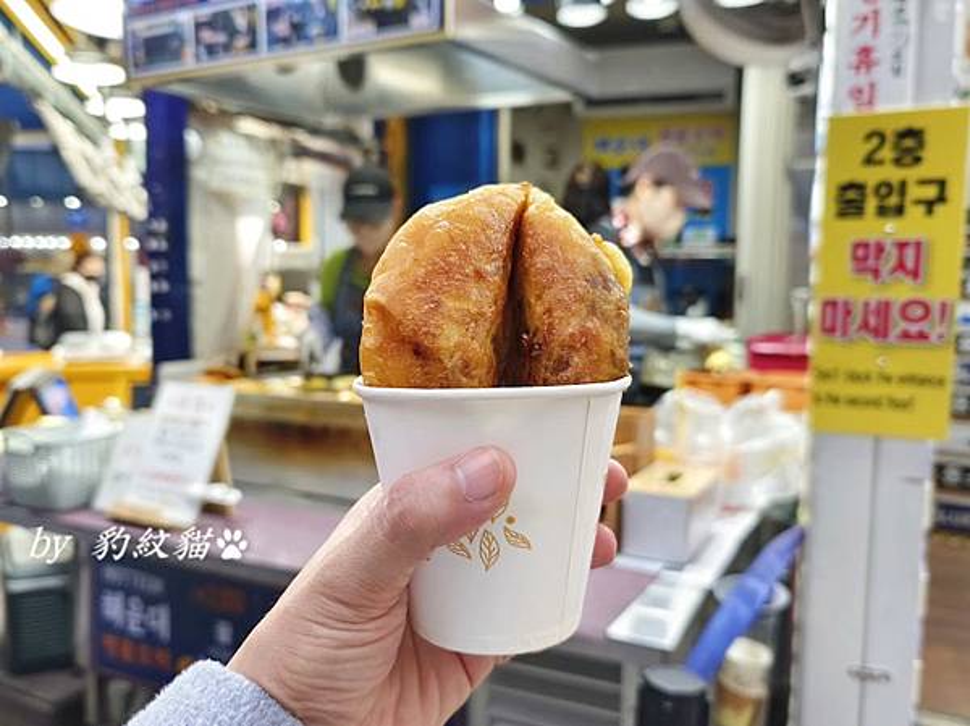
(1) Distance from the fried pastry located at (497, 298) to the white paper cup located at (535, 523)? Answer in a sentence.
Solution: I'd say 6.1 centimetres.
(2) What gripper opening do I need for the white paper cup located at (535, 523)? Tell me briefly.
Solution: Just about 7.1 centimetres.
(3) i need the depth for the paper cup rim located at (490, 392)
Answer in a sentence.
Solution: It's 31.6 centimetres away.
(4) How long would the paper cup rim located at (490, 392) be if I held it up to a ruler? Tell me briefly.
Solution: Estimated 7.1 centimetres.
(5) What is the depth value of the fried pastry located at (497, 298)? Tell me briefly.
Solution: 33.8 centimetres from the camera.
